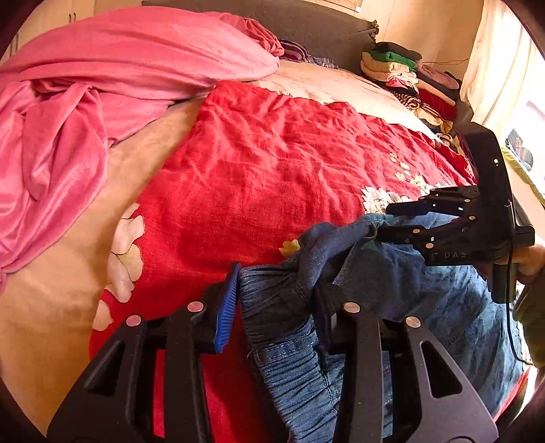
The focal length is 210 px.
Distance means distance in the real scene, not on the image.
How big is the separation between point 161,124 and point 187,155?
171mm

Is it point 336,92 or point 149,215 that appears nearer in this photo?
point 149,215

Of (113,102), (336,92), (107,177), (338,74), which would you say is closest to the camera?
(107,177)

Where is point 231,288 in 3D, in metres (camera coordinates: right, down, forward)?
(-0.019, 0.034, 0.096)

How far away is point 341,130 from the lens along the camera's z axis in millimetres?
374

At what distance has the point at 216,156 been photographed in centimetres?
24.5

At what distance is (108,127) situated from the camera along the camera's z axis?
23.9 cm

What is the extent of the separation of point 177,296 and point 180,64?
0.42 m

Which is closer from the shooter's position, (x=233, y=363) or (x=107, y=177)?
(x=233, y=363)

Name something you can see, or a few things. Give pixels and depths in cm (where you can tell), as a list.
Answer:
- crumpled pink blanket [102, 85]
- grey headboard [324, 27]
- red floral blanket [272, 170]: 24.8 cm

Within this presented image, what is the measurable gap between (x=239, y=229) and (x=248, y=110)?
28.9 cm

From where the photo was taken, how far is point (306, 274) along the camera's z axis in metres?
0.11

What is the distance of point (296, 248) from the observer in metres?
0.18

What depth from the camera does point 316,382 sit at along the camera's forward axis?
98 mm

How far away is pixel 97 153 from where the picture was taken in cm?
18.5

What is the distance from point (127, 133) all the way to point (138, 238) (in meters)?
0.26

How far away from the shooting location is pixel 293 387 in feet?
0.31

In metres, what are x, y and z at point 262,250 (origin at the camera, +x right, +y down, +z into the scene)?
(-0.008, 0.027, 0.171)
